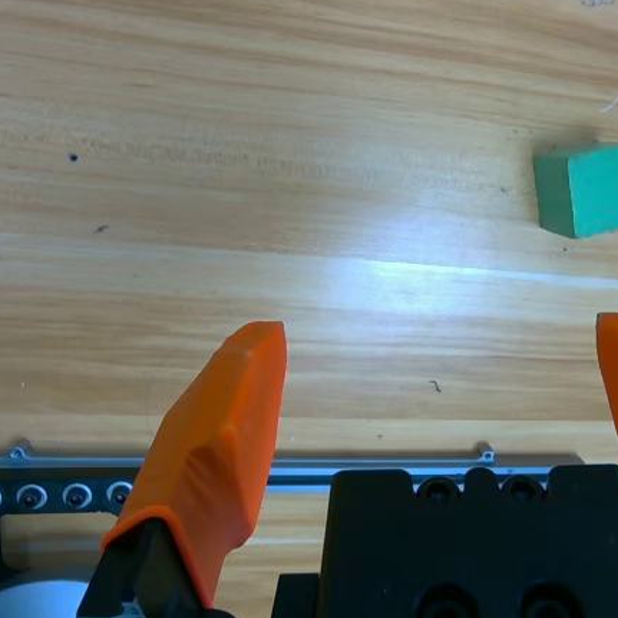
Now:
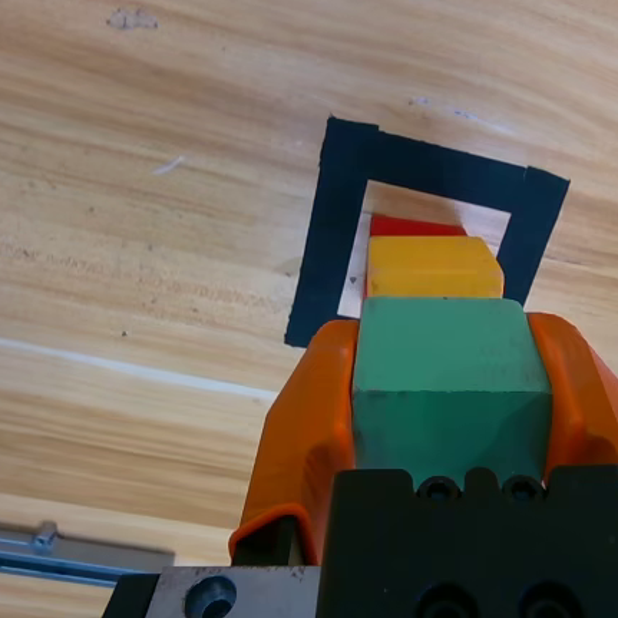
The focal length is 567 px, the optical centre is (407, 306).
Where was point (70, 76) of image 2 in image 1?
[553, 45]
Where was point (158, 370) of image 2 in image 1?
[585, 278]
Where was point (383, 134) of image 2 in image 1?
out of view
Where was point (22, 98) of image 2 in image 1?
[518, 65]
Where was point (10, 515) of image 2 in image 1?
[452, 441]
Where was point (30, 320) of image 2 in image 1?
[497, 248]
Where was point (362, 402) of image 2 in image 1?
out of view
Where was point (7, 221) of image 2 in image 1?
[494, 164]
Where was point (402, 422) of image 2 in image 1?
out of view
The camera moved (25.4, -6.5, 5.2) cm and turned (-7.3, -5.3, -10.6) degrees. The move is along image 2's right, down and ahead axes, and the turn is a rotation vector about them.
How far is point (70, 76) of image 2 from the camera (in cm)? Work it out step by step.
Match in image 1: (553, 45)
Lens distortion: small
Without the rotation = (553, 45) rotated by (7.3, 5.3, 10.6) degrees = (681, -18)
Disparity in x = 681 − 70 = 611 px
Pixels from centre = 681 − 407 = 274 px
Depth = (focal length × move right − pixels from centre × move ahead) ÷ disparity = (567 × 25.4 − 274 × 5.2) ÷ 611 = (14401.8 − 1424.8) ÷ 611 = 12977 ÷ 611 = 21.2 cm
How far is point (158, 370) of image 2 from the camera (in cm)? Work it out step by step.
Match in image 1: (585, 278)
Lens distortion: small
Without the rotation = (585, 278) rotated by (7.3, 5.3, 10.6) degrees = (656, 243)
Disparity in x = 656 − 158 = 498 px
Pixels from centre = 656 − 407 = 249 px
Depth = (focal length × move right − pixels from centre × move ahead) ÷ disparity = (567 × 25.4 − 249 × 5.2) ÷ 498 = (14401.8 − 1294.8) ÷ 498 = 13107 ÷ 498 = 26.3 cm
